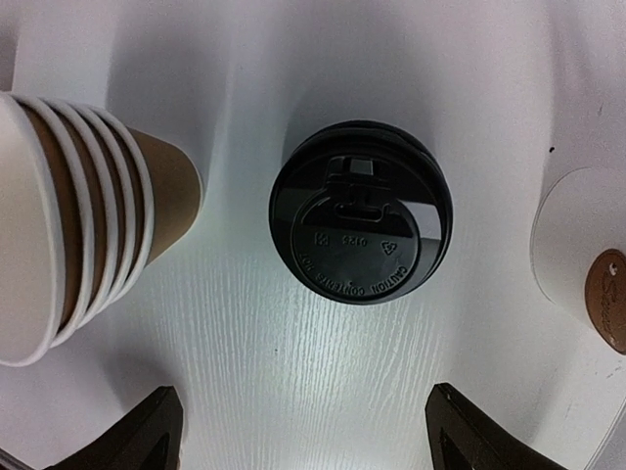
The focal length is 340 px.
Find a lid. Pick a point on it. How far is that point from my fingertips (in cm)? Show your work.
Where the fingertips would meet: at (303, 407), depth ≈ 9.3 cm
Lid: at (362, 203), depth ≈ 14.4 cm
Forward = object depth - fingertip depth = 14.4 - 9.3 = 5.1 cm
Right of the fingertips ≈ 2.5 cm
Down from the fingertips ≈ -6.6 cm
Distance = sqrt(forward^2 + right^2 + down^2) = sqrt(5.1^2 + 2.5^2 + (-6.6)^2) = 8.7 cm
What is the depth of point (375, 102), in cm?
18.6
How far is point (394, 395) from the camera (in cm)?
22.1
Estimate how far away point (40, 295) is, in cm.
7.0
